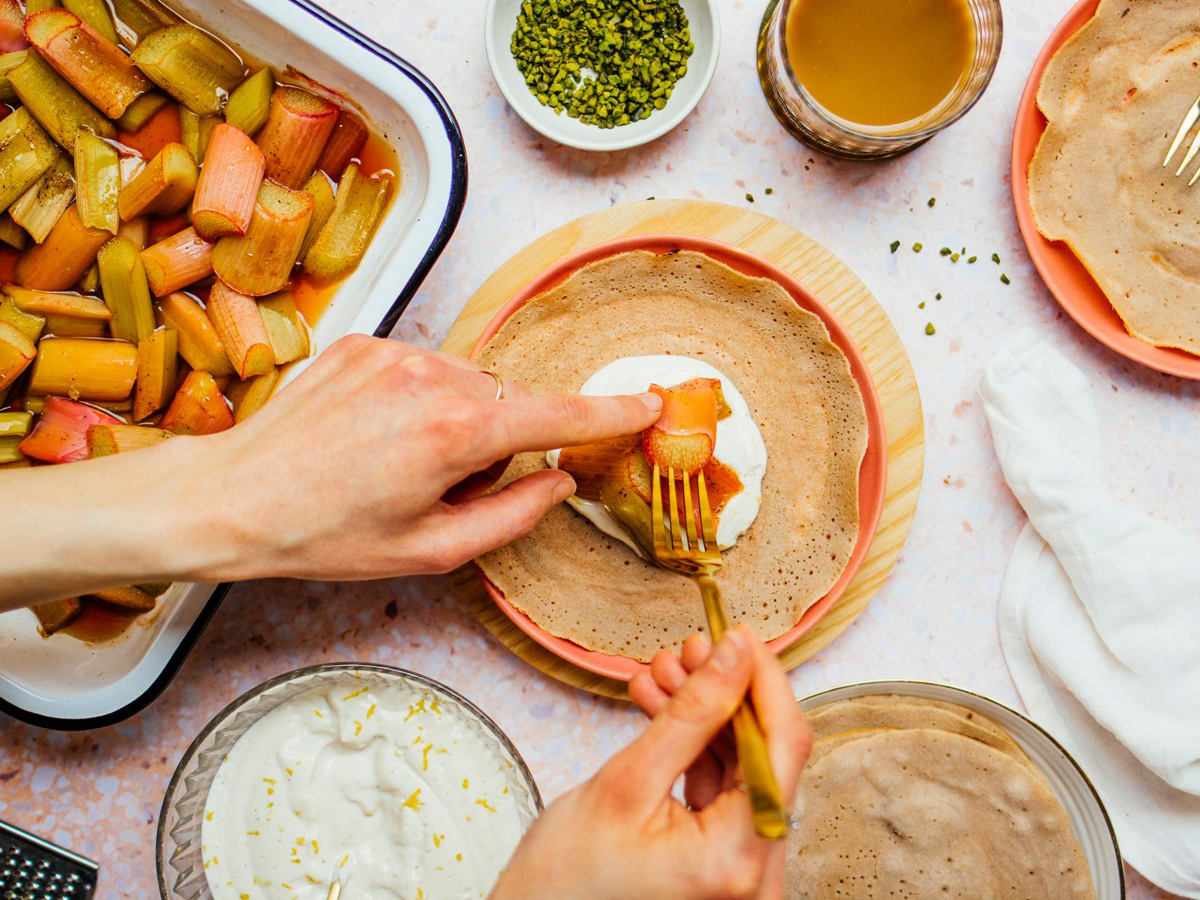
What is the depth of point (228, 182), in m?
0.683
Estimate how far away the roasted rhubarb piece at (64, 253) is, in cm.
69.4
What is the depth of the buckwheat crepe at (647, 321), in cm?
69.3
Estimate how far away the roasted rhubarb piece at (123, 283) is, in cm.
69.5
